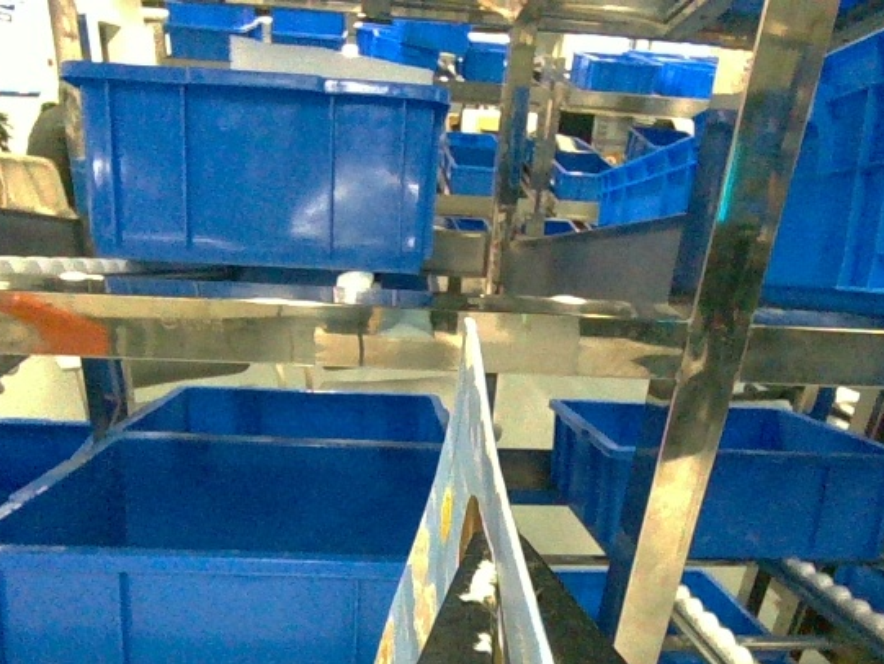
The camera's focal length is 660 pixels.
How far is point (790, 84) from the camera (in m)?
0.334
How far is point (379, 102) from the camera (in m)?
0.602
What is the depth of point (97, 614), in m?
0.523
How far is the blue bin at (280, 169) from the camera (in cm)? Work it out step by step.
True size: about 31.9 cm
Endpoints: (89, 160), (435, 177)
Size in the image = sqrt((435 - 89)^2 + (177 - 160)^2) = 346 px
Distance from the camera = focal length * true size / size in the image = 660 * 31.9 / 346 = 60.8 cm
